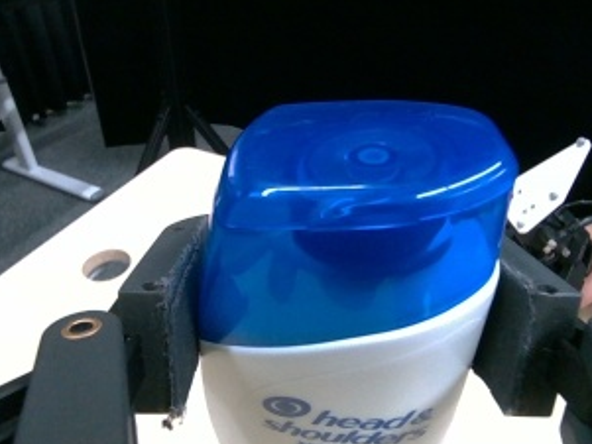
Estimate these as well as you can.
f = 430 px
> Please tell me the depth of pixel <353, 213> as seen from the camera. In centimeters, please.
6.3 centimeters
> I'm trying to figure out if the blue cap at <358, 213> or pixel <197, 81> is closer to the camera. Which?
the blue cap at <358, 213>
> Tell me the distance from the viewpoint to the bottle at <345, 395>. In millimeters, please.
74 millimeters
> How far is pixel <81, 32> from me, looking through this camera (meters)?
1.320 meters
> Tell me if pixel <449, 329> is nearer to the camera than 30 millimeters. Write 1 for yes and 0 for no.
0
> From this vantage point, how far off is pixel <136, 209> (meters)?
0.518 meters
